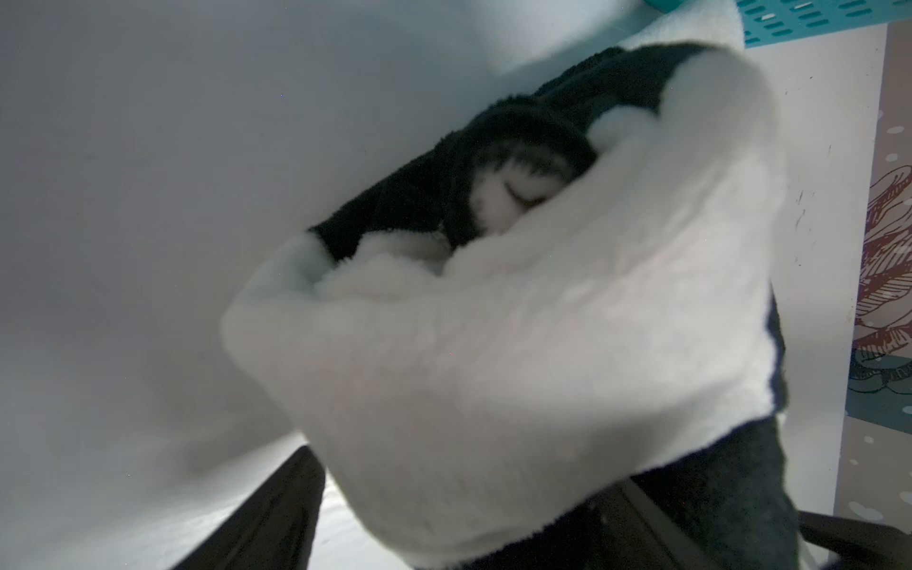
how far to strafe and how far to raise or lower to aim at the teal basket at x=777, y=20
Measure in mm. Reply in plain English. 165 mm to the right and 125 mm up to line up with the teal basket.
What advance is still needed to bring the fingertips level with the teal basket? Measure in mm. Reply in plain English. About 137 mm, forward only.
